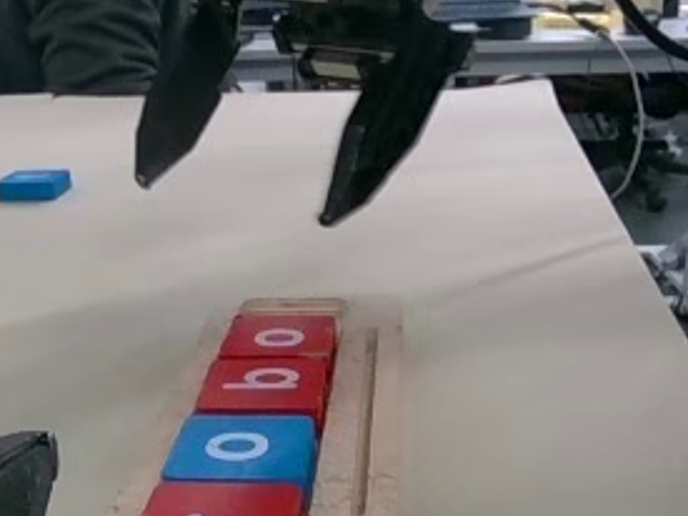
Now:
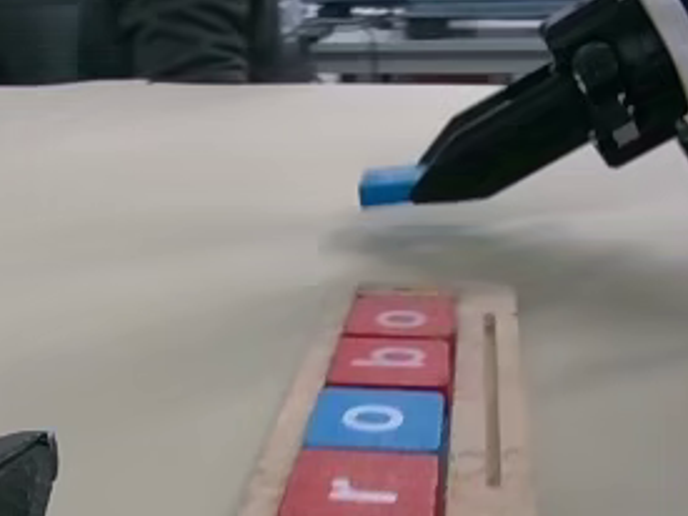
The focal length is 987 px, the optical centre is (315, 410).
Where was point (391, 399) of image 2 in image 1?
[259, 425]
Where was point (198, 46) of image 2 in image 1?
[109, 58]
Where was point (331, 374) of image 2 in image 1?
[201, 399]
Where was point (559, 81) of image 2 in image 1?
moved
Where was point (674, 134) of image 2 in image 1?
moved
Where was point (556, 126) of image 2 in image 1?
moved
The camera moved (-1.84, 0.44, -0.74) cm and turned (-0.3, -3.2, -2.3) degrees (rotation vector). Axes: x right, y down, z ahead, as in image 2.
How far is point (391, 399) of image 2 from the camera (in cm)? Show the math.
In image 1: (259, 425)
Lens distortion: small
Corrected for the turn = (259, 425) rotated by (0.3, 3.2, 2.3) degrees = (314, 419)
Parallax in x = 314 - 391 = -77 px
Pixels from centre = 314 - 315 = -1 px
Depth = (focal length × move right - pixels from centre × move ahead) / parallax = (987 × (-1.84) - (-1) × (-0.74)) / (-77) = (-1816.08 - 0.74) / (-77) = -1816.82 / (-77) = 23.6 cm
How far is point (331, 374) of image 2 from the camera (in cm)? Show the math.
In image 1: (201, 399)
Lens distortion: small
Corrected for the turn = (201, 399) rotated by (0.3, 3.2, 2.3) degrees = (257, 390)
Parallax in x = 257 - 331 = -74 px
Pixels from centre = 257 - 315 = -58 px
Depth = (focal length × move right - pixels from centre × move ahead) / parallax = (987 × (-1.84) - (-58) × (-0.74)) / (-74) = (-1816.08 - 42.92) / (-74) = -1859 / (-74) = 25.1 cm
